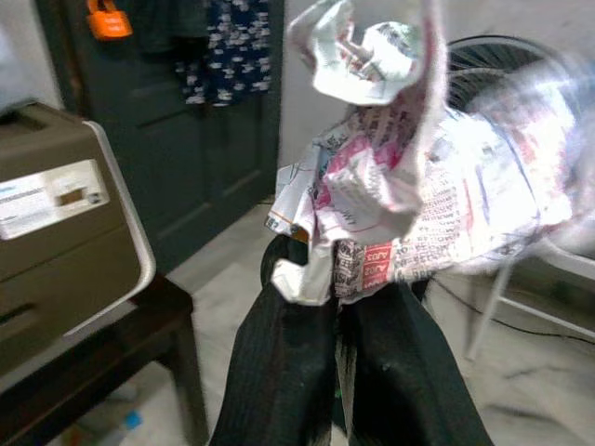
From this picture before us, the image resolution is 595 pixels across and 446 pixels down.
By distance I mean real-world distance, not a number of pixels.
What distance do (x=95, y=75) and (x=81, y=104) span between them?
68 millimetres

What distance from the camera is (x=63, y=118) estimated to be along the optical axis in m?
0.415

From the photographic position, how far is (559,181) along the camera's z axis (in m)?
0.076

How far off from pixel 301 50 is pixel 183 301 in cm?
55.8

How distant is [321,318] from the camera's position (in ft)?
0.207

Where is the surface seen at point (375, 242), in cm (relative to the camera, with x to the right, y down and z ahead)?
(1.3, 0.4, 6.3)

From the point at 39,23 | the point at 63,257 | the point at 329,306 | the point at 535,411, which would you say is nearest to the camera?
the point at 329,306

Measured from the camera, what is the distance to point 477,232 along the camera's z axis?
0.071 m

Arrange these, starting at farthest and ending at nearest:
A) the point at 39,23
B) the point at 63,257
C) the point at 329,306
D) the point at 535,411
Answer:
the point at 535,411
the point at 39,23
the point at 63,257
the point at 329,306

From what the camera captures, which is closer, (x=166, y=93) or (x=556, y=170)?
(x=556, y=170)

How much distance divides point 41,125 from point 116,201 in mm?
108

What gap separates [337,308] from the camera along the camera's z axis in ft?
0.224

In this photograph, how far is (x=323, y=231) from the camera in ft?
0.215

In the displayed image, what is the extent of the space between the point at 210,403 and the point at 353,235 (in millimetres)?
927

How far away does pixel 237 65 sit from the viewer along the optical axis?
101.8 cm

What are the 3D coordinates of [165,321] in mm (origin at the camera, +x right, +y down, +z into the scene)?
(-189, 146, 543)

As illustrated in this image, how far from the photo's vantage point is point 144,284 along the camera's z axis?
46.4cm

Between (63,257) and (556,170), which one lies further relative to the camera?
(63,257)

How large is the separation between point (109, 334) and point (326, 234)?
1.781 ft

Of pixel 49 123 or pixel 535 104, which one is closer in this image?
pixel 535 104

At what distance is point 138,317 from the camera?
1.779ft

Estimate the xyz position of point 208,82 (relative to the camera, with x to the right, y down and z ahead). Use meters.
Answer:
(-0.229, -0.356, 0.983)
